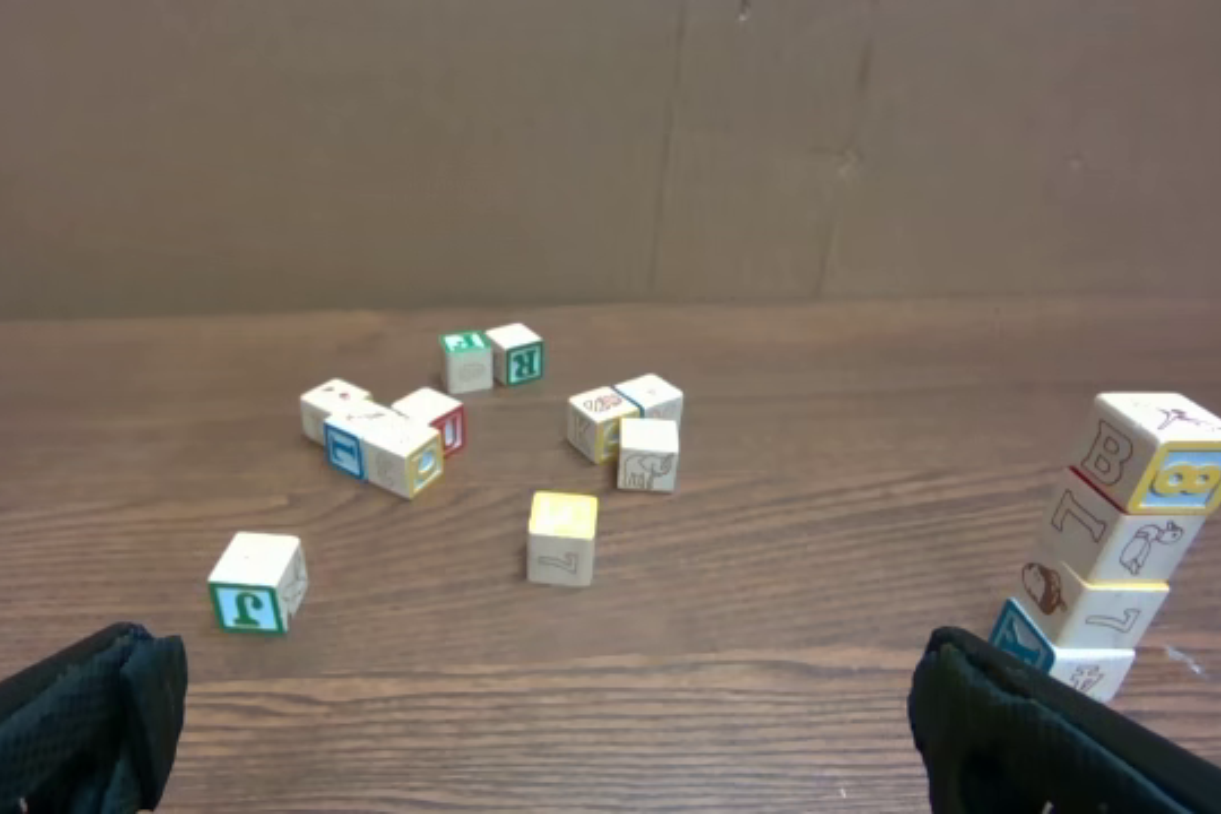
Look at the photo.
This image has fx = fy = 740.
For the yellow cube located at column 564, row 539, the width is 3.0 cm.
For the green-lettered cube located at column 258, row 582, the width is 4.1 cm.
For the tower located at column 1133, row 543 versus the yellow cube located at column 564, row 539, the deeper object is the yellow cube.
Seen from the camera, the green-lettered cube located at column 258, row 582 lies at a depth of 29.8 cm.
